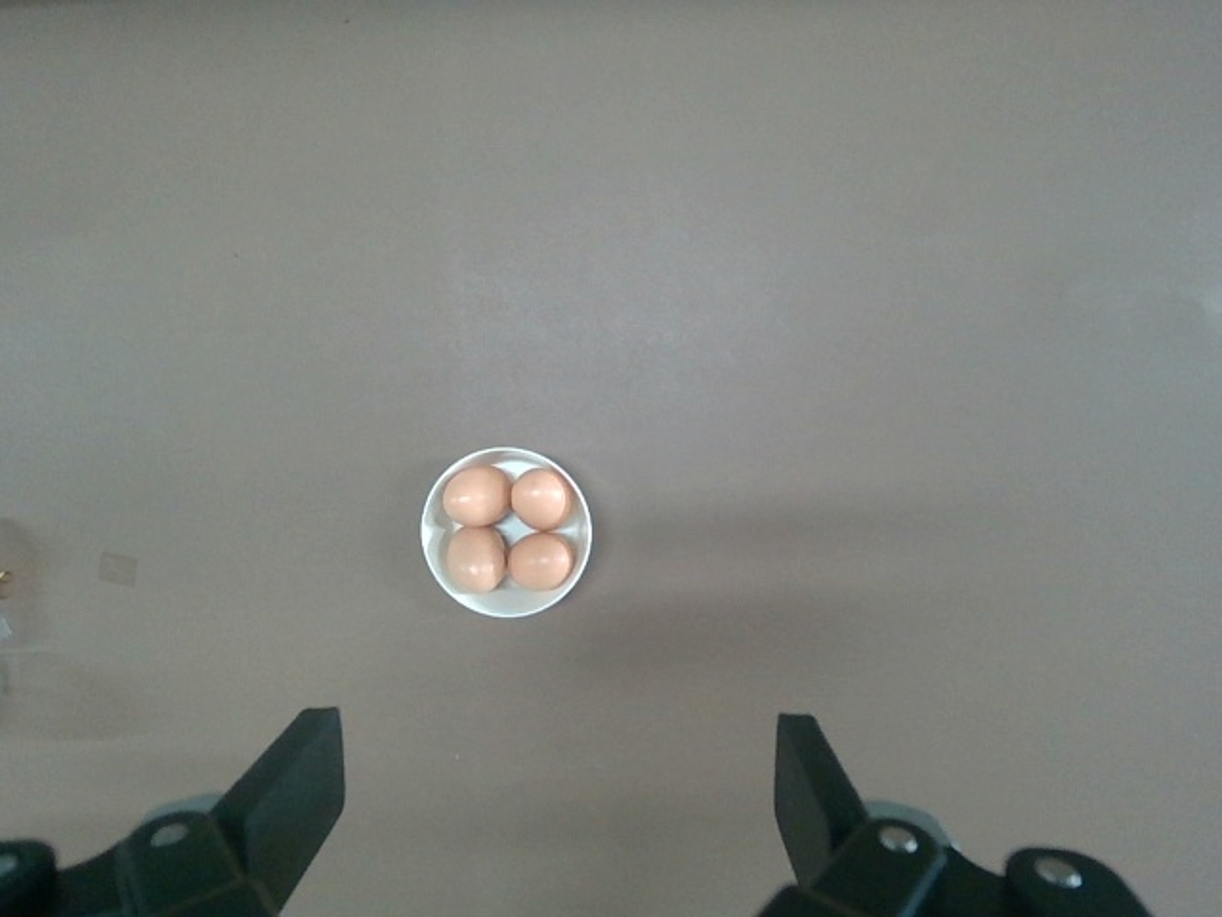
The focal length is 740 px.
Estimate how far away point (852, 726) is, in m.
0.563
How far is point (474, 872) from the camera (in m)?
0.583
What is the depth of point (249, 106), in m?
0.542
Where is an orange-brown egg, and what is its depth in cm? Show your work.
Position in the image: (478, 549)
Opposite edges: (476, 528), (476, 593)
Apparent span = 593 − 528 = 65 px
Actual span ≈ 4.5 cm
Depth = focal length × actual span ÷ apparent span = 740 × 4.5 ÷ 65 = 51.2 cm
